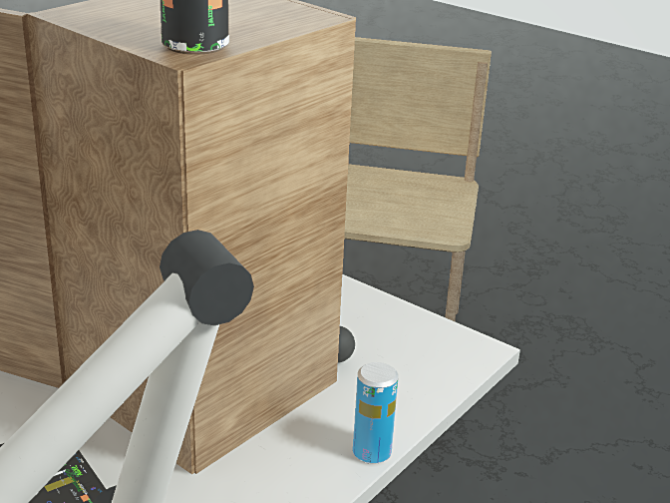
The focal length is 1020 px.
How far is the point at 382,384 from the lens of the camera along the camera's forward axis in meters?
1.299

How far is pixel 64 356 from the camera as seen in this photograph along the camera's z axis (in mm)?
1454

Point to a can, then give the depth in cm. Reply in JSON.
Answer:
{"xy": [375, 412], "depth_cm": 131.8}

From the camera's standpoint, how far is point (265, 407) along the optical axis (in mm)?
1402

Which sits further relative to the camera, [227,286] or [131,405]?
[131,405]

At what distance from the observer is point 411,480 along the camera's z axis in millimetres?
2544

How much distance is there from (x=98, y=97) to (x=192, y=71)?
0.520 ft

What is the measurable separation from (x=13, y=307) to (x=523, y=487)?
4.999 feet

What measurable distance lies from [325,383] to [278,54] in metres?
0.535

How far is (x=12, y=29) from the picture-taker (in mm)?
1218

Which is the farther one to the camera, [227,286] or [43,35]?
[43,35]

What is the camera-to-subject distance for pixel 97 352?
88.3cm

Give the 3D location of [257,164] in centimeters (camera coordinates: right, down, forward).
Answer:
(-9.1, -10.3, 120.8)

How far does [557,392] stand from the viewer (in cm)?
288.5

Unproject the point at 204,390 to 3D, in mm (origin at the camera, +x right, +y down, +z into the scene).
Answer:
(-163, 174, 1285)

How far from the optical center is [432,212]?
2815 mm

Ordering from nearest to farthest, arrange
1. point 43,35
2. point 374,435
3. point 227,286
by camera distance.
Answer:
point 227,286, point 43,35, point 374,435

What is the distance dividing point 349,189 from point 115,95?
5.872ft
